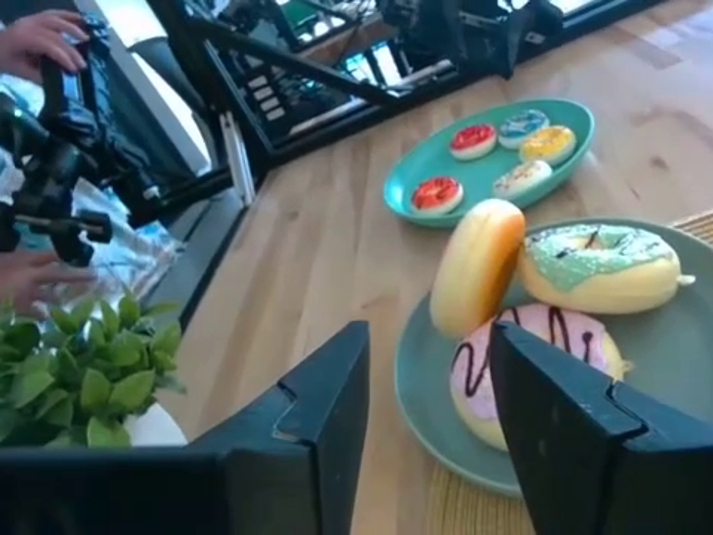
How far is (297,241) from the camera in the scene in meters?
0.533

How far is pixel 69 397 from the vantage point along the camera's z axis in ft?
0.794

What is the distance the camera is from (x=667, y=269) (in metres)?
0.222

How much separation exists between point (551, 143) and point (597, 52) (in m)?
0.255

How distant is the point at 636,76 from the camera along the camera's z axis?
47.3cm

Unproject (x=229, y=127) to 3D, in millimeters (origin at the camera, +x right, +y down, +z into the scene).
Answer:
(-192, -214, 753)

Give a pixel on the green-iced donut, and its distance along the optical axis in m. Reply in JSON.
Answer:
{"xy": [596, 263], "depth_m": 0.226}

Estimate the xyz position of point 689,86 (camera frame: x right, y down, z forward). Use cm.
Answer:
(30.1, -16.3, 41.2)

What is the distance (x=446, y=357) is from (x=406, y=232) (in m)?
0.180

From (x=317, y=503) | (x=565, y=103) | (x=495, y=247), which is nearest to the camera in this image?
(x=317, y=503)

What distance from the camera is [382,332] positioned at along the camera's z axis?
1.151 ft

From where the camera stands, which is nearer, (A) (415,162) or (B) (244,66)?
(A) (415,162)

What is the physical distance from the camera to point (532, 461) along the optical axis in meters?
0.081

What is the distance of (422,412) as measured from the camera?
0.257m

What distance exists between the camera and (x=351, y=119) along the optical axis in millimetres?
741

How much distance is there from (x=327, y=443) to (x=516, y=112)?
1.624 ft

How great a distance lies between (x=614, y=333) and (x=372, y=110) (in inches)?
22.27

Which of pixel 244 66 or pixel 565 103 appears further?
pixel 244 66
